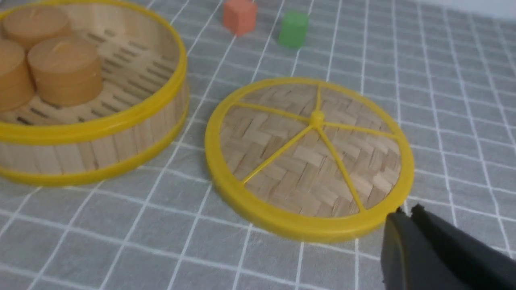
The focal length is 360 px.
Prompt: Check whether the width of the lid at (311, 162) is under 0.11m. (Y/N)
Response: N

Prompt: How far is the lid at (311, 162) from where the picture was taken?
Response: 14.2in

